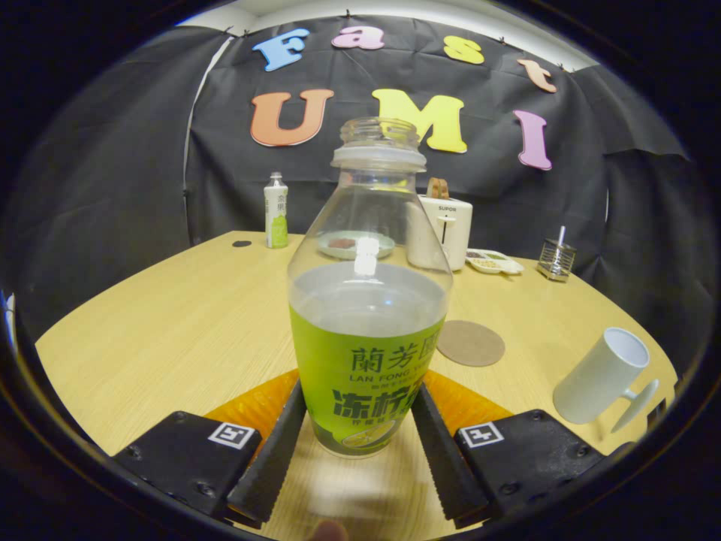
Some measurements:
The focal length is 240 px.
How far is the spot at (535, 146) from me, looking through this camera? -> 61.2cm
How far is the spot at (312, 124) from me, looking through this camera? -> 66.6cm
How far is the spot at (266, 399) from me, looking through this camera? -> 9.4cm
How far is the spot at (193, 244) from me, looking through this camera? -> 78.1cm
